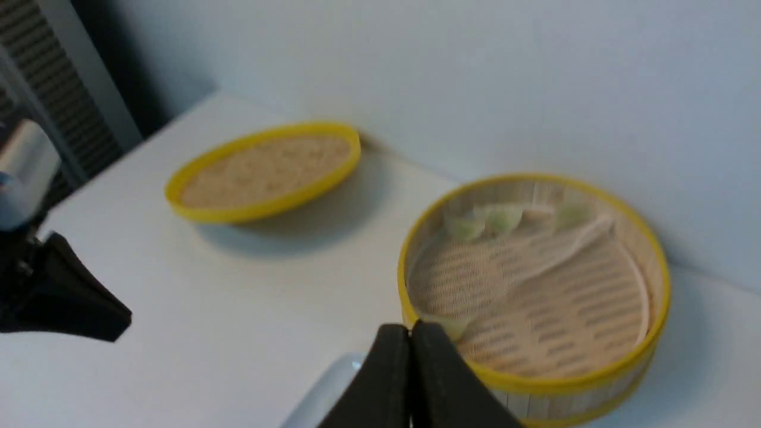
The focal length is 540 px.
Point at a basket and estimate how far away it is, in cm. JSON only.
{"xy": [594, 381], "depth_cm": 42.8}
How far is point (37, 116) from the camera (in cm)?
85.2
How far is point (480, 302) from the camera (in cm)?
54.3
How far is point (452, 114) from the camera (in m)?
0.652
